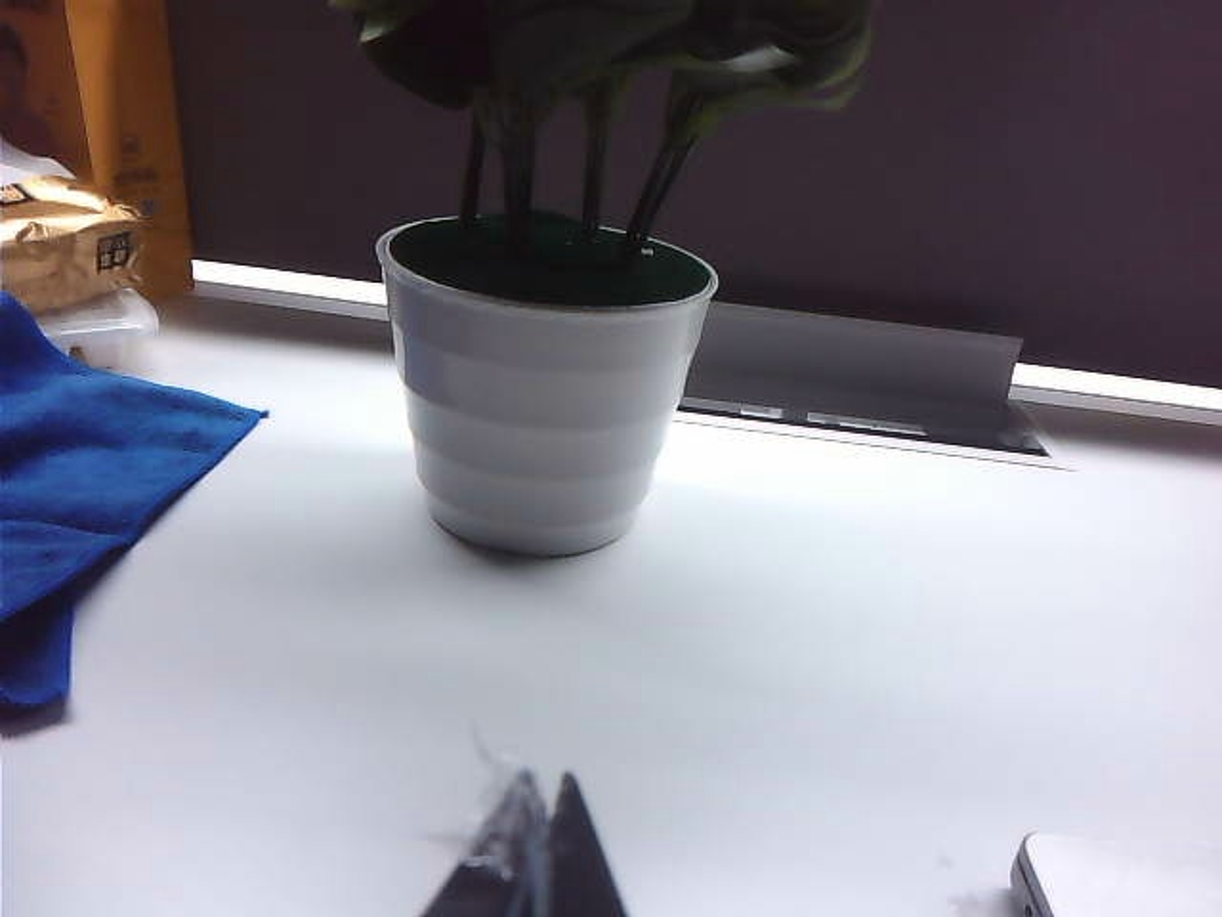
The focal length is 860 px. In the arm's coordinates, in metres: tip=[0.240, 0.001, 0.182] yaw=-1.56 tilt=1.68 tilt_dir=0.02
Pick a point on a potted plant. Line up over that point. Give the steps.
Potted plant: pixel (548, 325)
Going straight down, the gripper lands: below the picture
Offset right in the picture ~ -0.024 m
Offset up in the picture ~ 0.265 m
Picture right, in the arm's axes = (cos(yaw), sin(yaw)) = (cos(-1.56), sin(-1.56)) = (0.011, -1.000)
Picture up, in the arm's axes = (-sin(yaw), cos(yaw)) = (1.000, 0.011)
Move = offset right * picture right + offset up * picture up = -0.024 * (0.011, -1.000) + 0.265 * (1.000, 0.011) = (0.265, 0.027) m
New position = tip + move = (0.240, 0.001) + (0.265, 0.027) = (0.505, 0.028) m
Length of the move = sqrt(0.265**2 + 0.027**2) = 0.266 m
Lined up already (within 0.02 m)? 0.266 >= 0.02, so no
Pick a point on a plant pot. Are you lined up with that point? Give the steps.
Plant pot: pixel (541, 405)
Going straight down, the gripper lands: below the picture
Offset right in the picture ~ -0.026 m
Offset up in the picture ~ 0.273 m
Picture right, in the arm's axes = (cos(yaw), sin(yaw)) = (cos(-1.56), sin(-1.56)) = (0.011, -1.000)
Picture up, in the arm's axes = (-sin(yaw), cos(yaw)) = (1.000, 0.011)
Move = offset right * picture right + offset up * picture up = -0.026 * (0.011, -1.000) + 0.273 * (1.000, 0.011) = (0.273, 0.029) m
New position = tip + move = (0.240, 0.001) + (0.273, 0.029) = (0.513, 0.030) m
Length of the move = sqrt(0.273**2 + 0.029**2) = 0.275 m
Lined up (within 0.02 m)? 0.275 >= 0.02, so no
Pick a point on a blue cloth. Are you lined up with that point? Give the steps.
Blue cloth: pixel (100, 447)
Going straight down, the gripper lands: below the picture
Offset right in the picture ~ -0.259 m
Offset up in the picture ~ 0.344 m
Picture right, in the arm's axes = (cos(yaw), sin(yaw)) = (cos(-1.56), sin(-1.56)) = (0.011, -1.000)
Picture up, in the arm's axes = (-sin(yaw), cos(yaw)) = (1.000, 0.011)
Move = offset right * picture right + offset up * picture up = -0.259 * (0.011, -1.000) + 0.344 * (1.000, 0.011) = (0.341, 0.263) m
New position = tip + move = (0.240, 0.001) + (0.341, 0.263) = (0.581, 0.264) m
Length of the move = sqrt(0.341**2 + 0.263**2) = 0.431 m
Lined up (within 0.02 m)? 0.431 >= 0.02, so no
